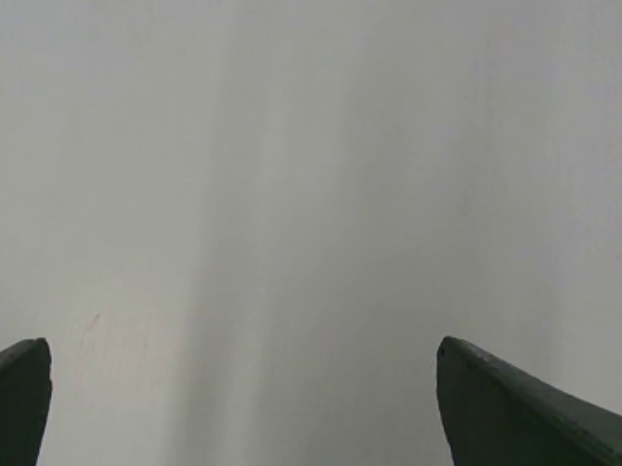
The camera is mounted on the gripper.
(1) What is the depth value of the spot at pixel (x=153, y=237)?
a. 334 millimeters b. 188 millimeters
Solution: a. 334 millimeters
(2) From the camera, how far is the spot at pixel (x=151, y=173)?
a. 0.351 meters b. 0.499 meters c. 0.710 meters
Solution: a. 0.351 meters
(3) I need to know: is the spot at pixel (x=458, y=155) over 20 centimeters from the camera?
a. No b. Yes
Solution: b. Yes
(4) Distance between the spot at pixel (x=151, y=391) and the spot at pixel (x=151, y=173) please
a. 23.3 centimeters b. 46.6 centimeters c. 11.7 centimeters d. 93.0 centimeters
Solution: c. 11.7 centimeters
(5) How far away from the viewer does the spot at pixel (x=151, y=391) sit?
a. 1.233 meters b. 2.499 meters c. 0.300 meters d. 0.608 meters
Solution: c. 0.300 meters
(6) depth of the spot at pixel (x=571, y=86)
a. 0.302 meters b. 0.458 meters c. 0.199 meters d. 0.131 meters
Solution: a. 0.302 meters
